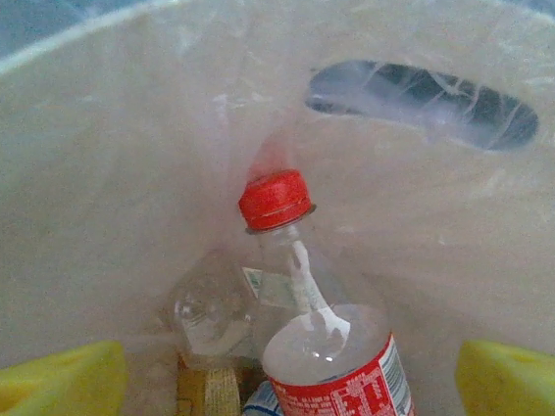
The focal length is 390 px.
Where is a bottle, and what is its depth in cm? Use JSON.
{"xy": [324, 339], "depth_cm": 15.8}
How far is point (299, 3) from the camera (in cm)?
9.7
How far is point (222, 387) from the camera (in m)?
0.265
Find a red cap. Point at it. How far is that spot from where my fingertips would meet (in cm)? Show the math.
Where the fingertips would meet: pixel (290, 358), depth ≈ 9.3 cm
Red cap: pixel (276, 200), depth ≈ 15.5 cm
Forward = object depth − fingertip depth = 15.5 − 9.3 = 6.2 cm
Right of the fingertips ≈ -0.5 cm
Down from the fingertips ≈ -4.1 cm
Straight-line distance = √(forward² + right² + down²) = √(6.2² + (-0.5)² + (-4.1)²) = 7.4 cm
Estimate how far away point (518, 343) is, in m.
0.192
